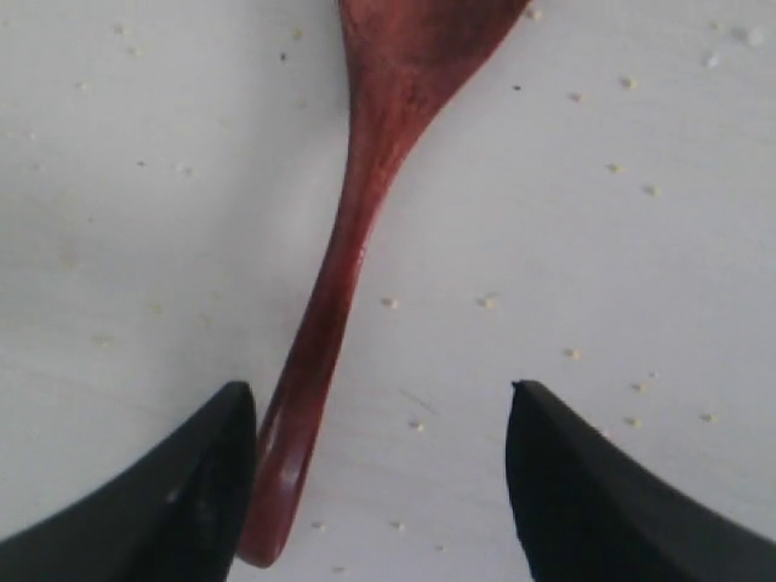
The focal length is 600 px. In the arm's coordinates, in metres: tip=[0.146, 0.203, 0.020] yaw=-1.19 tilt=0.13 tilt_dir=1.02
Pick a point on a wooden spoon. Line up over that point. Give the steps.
Wooden spoon: pixel (414, 51)
Spot straight below the gripper: (391, 363)
Gap right in the image ≈ 0.003 m
Gap up in the image ≈ 0.073 m
Image right, in the arm's axes = (cos(yaw), sin(yaw)) = (cos(-1.19), sin(-1.19)) = (0.372, -0.928)
Image up, in the arm's axes = (-sin(yaw), cos(yaw)) = (0.928, 0.372)
Move = gap right × image right + gap up × image up = 0.003 × (0.372, -0.928) + 0.073 × (0.928, 0.372) = (0.069, 0.024) m
New position = tip + move = (0.146, 0.203) + (0.069, 0.024) = (0.215, 0.227) m
Distance to move = √(0.069² + 0.024²) = 0.073 m
Lined up before the move (within 0.02 m)? 0.073 ≥ 0.02, so no
